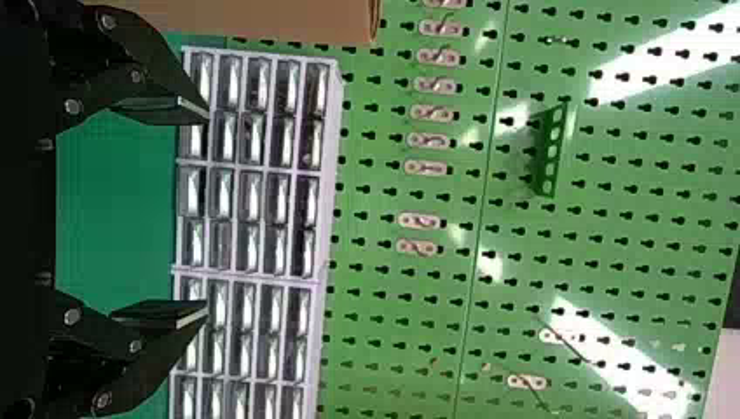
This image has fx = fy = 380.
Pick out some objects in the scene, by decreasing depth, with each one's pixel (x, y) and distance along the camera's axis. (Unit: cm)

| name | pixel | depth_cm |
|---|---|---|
| silver metal part | [519, 381] | 81.8 |
| silver metal part | [409, 247] | 79.0 |
| silver metal part | [411, 220] | 78.6 |
| silver metal part | [424, 168] | 77.4 |
| silver metal part | [419, 140] | 77.0 |
| silver metal part | [421, 112] | 76.6 |
| silver metal part | [447, 86] | 76.3 |
| silver metal part | [440, 56] | 75.6 |
| silver metal part | [447, 28] | 74.9 |
| green terminal block | [550, 126] | 72.8 |

